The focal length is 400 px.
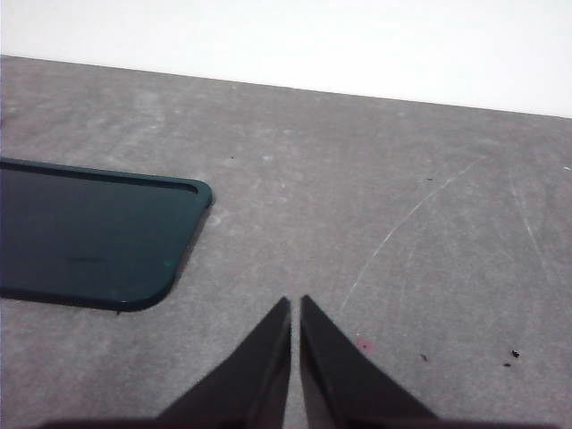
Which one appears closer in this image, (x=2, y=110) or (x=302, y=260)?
(x=302, y=260)

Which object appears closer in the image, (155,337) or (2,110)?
(155,337)

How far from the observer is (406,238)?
354mm

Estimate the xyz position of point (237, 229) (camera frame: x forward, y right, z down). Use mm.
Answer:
(342, -47, 13)

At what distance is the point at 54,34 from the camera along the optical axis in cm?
65.9

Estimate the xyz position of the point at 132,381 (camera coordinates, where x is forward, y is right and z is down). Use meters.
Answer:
(0.220, -0.087, 0.091)

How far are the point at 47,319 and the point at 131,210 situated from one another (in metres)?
0.119

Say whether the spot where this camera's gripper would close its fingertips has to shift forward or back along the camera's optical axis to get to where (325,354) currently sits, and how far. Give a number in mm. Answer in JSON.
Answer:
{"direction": "back", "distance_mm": 37}

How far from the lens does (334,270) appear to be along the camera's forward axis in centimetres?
31.0

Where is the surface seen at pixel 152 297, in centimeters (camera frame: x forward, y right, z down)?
(26.4, -9.2, 5.5)

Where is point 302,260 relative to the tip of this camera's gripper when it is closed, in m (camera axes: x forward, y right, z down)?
(0.192, 0.006, 0.007)

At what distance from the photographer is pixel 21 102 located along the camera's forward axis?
0.525 m

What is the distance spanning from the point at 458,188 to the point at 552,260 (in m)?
0.124

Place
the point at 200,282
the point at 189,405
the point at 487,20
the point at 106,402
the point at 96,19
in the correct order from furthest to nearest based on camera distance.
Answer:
the point at 96,19
the point at 487,20
the point at 200,282
the point at 106,402
the point at 189,405

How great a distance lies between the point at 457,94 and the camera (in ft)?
2.184

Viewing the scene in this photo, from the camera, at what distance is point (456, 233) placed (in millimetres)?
366

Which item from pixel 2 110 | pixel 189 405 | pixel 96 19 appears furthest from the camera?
pixel 96 19

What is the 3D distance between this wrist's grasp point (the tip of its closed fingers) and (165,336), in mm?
153

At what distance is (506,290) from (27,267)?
13.65 inches

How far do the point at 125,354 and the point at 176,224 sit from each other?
124mm

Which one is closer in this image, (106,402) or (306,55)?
(106,402)

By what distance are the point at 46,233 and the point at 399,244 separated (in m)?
0.282

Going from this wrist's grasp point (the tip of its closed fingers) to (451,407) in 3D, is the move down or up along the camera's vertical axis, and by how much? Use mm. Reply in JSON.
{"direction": "down", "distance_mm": 77}

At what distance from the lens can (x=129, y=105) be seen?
21.72 inches

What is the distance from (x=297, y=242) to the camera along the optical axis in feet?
1.094

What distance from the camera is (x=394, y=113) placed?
624 millimetres

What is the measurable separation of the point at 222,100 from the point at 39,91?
0.818 feet
